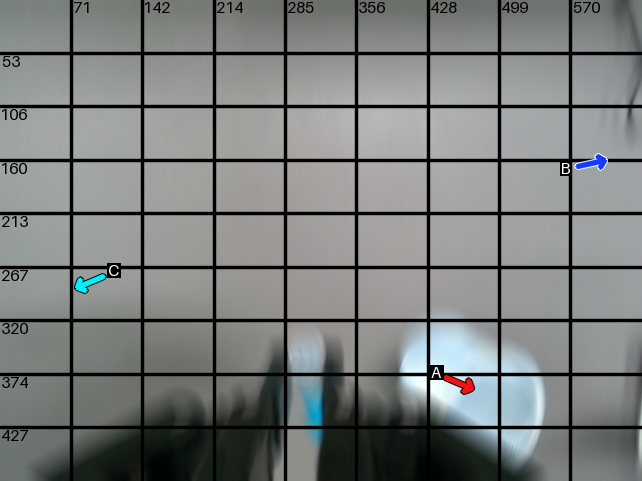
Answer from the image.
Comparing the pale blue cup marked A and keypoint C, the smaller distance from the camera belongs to keypoint C.
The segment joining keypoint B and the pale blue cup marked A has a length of 0.271m.
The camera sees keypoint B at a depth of 0.397m.
